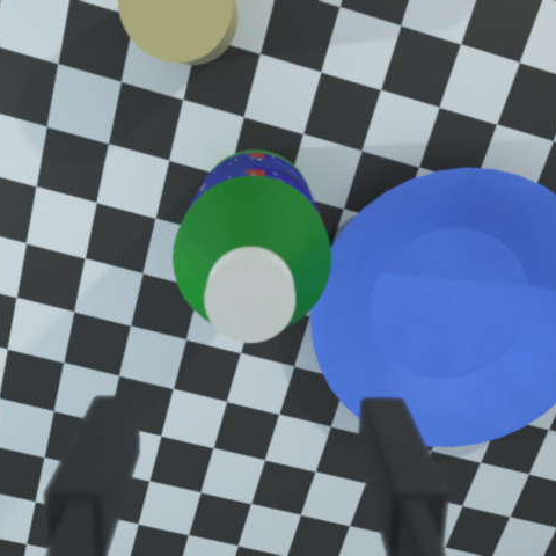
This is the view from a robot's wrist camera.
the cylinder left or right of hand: Left.
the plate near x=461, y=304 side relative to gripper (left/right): Right.
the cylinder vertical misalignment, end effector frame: Up 8.4 centimeters.
